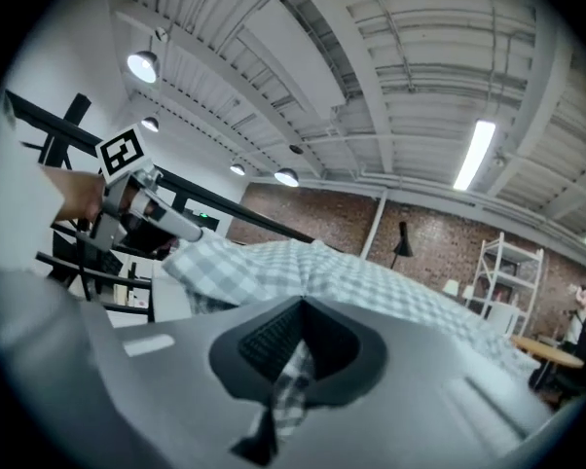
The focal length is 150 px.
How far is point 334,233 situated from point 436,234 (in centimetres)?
208.4

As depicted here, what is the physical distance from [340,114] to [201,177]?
4.926m

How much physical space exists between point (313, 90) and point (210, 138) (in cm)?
474.9

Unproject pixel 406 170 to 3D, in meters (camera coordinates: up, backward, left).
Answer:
(1.249, -2.275, -2.241)

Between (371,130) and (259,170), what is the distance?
501.8 centimetres

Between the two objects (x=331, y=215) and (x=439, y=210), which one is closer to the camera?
(x=439, y=210)

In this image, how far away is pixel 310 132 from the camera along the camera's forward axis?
2.626 metres

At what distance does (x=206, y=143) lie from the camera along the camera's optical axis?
4334mm

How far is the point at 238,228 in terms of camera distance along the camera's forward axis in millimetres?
5789

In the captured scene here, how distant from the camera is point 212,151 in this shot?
457.5cm

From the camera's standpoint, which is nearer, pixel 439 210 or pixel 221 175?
pixel 439 210

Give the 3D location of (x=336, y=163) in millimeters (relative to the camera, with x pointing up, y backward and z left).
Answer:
(1764, -3327, -1070)

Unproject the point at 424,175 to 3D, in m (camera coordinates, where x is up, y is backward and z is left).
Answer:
(1.112, -2.069, -2.533)

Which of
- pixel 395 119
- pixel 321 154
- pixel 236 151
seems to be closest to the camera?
pixel 395 119

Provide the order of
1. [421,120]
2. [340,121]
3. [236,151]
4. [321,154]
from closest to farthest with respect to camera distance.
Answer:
[421,120] < [340,121] < [321,154] < [236,151]

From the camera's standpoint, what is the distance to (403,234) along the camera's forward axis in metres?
0.732

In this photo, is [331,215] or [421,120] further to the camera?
[331,215]

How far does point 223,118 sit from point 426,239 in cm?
540.6

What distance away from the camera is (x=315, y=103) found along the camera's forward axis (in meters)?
1.503

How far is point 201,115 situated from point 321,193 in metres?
3.824

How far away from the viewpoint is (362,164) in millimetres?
2678

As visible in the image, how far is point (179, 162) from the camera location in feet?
12.998

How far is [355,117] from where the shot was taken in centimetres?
175.1
